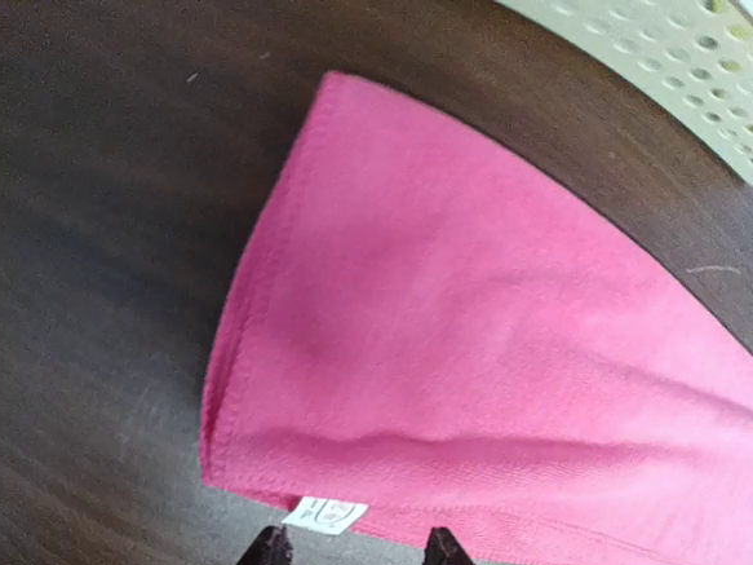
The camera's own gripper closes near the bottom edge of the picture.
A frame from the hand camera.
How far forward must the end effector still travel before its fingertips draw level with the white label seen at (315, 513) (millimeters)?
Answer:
approximately 42 mm
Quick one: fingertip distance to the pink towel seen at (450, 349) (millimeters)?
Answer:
approximately 77 mm
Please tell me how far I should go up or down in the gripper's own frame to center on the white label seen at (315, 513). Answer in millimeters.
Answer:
down 36 mm
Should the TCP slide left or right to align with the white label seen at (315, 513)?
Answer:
left
